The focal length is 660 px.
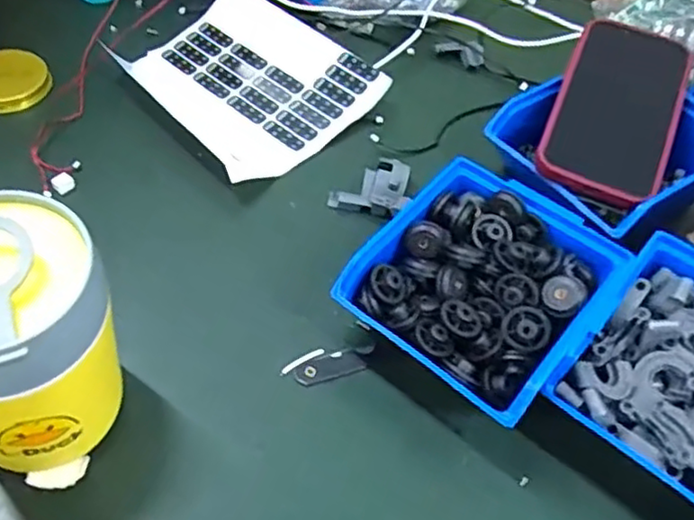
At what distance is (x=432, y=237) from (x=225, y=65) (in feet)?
0.92

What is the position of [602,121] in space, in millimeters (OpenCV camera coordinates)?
(192, -109, 544)

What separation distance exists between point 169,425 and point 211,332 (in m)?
0.07

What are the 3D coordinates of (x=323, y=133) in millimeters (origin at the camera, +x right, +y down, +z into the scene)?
(-21, -102, 527)

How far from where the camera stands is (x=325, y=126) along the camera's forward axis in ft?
1.74

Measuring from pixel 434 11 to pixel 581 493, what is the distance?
432 millimetres

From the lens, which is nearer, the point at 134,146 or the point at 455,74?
the point at 134,146

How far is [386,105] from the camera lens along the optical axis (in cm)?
56.0

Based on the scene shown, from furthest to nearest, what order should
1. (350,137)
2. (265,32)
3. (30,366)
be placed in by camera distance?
(265,32)
(350,137)
(30,366)

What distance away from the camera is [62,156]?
1.578 ft

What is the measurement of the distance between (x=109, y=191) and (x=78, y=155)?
0.04m

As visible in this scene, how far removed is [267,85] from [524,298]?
0.944ft

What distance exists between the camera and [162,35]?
0.59 meters

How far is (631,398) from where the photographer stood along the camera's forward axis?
39.4 centimetres

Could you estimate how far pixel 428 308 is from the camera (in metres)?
0.40

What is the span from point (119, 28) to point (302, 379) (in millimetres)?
400

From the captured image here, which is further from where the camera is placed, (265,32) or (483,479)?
(265,32)

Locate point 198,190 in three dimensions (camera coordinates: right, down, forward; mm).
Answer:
(-115, -54, 489)

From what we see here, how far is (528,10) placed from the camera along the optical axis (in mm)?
657

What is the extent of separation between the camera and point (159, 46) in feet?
1.91

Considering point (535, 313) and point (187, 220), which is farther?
point (187, 220)

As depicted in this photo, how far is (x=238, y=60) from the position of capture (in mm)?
572

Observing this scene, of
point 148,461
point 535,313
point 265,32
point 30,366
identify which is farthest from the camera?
point 265,32
